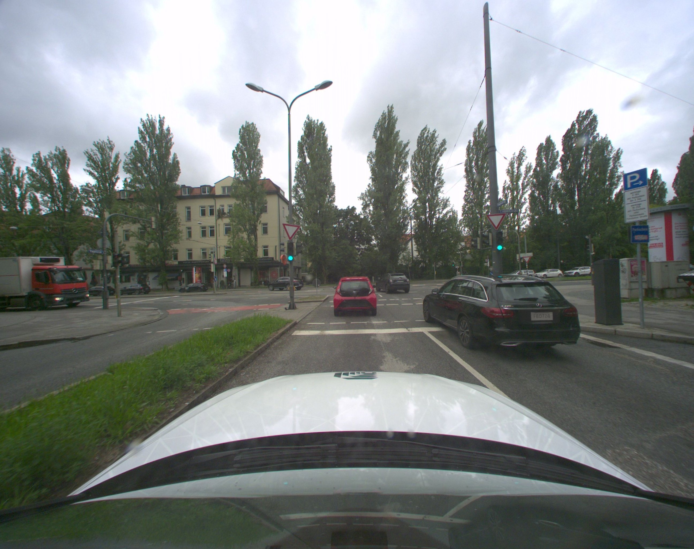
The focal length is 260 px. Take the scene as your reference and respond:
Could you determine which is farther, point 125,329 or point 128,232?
point 128,232

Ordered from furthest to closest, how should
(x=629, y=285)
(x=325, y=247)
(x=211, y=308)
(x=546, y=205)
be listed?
(x=546, y=205) > (x=325, y=247) > (x=211, y=308) > (x=629, y=285)

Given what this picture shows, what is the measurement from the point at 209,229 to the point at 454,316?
182ft

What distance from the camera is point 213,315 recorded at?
11590 millimetres

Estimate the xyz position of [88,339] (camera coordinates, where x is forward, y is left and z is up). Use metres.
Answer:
(7.49, 7.60, -1.90)

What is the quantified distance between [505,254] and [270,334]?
185 feet

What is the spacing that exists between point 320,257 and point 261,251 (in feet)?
38.5

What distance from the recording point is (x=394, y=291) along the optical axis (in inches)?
748

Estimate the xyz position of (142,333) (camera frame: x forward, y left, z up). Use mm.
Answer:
(7881, 6357, -1824)

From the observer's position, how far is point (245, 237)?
166 feet

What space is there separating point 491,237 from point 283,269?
3996 centimetres

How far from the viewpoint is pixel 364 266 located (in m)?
50.0

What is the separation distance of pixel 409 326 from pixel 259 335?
4.16 meters

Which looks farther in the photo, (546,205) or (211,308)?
(546,205)

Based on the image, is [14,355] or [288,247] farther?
[288,247]

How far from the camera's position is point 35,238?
4204cm

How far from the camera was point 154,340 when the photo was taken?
6851 millimetres

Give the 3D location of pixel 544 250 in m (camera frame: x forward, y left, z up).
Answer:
(57.97, -42.96, 4.96)

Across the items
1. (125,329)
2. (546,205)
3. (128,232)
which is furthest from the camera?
(128,232)

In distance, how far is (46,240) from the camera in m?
42.2

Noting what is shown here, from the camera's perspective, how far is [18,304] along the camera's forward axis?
17799 mm

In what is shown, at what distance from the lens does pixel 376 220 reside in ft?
131

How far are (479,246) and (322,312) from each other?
8.78 m
